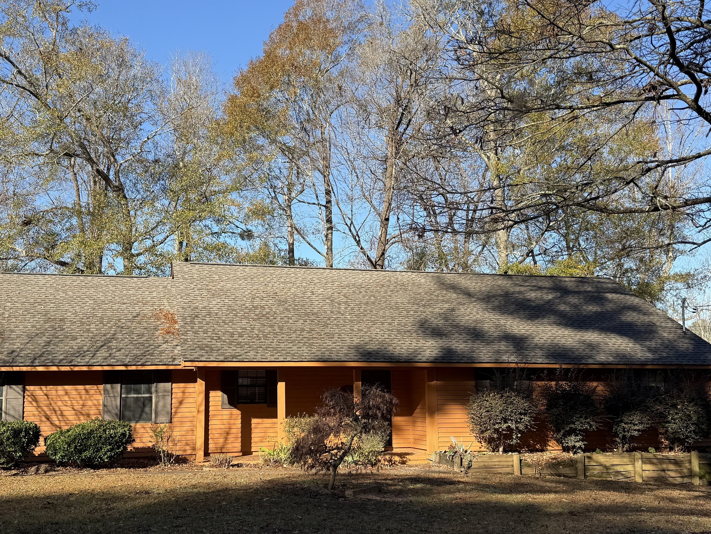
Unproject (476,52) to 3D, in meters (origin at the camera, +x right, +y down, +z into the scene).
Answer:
(1.32, -2.35, 8.11)

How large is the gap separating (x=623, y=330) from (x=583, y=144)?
5.34 meters

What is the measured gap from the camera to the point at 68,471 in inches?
597

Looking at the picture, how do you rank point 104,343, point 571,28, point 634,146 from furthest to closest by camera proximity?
point 634,146 > point 104,343 > point 571,28

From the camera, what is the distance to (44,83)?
92.2 feet

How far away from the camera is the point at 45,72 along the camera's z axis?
28093mm

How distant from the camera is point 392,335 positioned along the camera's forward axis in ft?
60.7

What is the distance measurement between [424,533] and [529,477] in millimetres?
6864

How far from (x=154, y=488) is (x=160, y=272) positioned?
56.1 feet

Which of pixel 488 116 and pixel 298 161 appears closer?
pixel 488 116

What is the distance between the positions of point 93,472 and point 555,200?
11317 mm

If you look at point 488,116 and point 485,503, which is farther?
point 485,503

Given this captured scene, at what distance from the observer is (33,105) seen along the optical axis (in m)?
28.0

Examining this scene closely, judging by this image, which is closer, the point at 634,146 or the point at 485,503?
the point at 485,503

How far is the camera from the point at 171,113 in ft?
106

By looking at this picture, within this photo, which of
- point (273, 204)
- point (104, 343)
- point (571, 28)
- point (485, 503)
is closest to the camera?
point (571, 28)

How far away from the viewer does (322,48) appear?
31.7 metres

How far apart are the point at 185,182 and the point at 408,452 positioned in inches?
610

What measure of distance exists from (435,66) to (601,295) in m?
9.18

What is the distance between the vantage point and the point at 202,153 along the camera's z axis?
30433 mm

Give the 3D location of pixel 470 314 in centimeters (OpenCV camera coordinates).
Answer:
(326, 137, 2062)

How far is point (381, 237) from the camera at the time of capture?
3066 centimetres

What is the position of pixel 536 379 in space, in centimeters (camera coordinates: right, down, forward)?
(465, 291, 1858)
